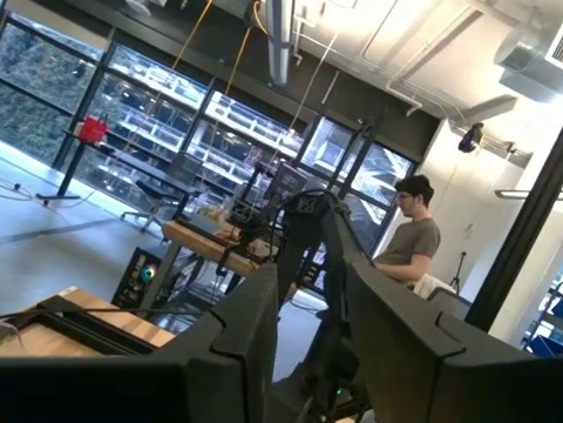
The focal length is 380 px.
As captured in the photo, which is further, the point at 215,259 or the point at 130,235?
the point at 130,235

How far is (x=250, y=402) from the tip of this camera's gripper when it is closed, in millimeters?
50

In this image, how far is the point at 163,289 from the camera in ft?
7.35

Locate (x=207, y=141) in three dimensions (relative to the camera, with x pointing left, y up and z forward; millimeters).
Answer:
(884, 826, 4518)

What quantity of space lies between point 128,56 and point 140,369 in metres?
5.15

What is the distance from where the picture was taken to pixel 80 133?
4076 mm

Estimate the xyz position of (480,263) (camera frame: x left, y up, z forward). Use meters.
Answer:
(-2.191, -0.576, 4.153)

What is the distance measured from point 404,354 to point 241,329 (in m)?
0.03

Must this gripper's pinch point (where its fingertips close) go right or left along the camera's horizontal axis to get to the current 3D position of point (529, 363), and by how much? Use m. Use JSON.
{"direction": "right", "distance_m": 0.017}

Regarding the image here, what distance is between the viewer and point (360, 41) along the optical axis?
12.930 feet

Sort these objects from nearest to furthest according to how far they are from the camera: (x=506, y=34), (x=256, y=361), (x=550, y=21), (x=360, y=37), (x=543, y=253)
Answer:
(x=256, y=361)
(x=550, y=21)
(x=506, y=34)
(x=543, y=253)
(x=360, y=37)

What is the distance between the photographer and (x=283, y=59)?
3595mm

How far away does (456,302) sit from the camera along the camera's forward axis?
2.97m

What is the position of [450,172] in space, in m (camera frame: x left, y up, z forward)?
(-1.986, 0.460, 4.437)

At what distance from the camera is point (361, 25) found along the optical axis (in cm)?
367.1

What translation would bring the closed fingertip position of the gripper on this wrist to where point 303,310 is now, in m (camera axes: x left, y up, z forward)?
(-0.213, -1.006, 3.812)

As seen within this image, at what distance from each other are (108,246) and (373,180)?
3.10 m

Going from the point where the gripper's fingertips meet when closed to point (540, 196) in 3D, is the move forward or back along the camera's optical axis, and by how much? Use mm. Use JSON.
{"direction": "forward", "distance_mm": 541}

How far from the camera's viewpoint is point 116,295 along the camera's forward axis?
8.155 ft

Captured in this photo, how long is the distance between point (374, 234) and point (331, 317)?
4.41 meters

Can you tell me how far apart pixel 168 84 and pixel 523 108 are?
3.79m

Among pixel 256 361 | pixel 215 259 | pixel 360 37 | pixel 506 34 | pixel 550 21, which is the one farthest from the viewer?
pixel 360 37

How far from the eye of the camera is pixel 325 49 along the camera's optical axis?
14.321 ft

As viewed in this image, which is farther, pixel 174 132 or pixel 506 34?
pixel 174 132

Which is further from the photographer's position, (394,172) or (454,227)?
(394,172)

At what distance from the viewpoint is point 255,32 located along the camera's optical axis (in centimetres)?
453.1

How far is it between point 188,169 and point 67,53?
77.96 inches
